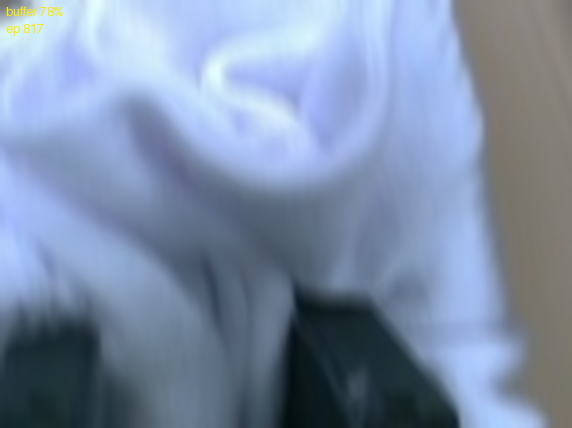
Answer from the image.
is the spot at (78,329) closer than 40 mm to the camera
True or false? false
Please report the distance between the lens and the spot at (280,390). 96 mm
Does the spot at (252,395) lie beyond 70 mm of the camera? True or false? true
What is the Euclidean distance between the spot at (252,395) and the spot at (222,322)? 9 mm
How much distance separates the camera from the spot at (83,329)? 87 mm
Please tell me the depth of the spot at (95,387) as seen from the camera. 79 mm
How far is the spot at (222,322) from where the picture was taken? 94 mm
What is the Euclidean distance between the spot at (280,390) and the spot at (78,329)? 24 mm
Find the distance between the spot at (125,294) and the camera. 88 mm
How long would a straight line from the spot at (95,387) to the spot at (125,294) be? 12 mm
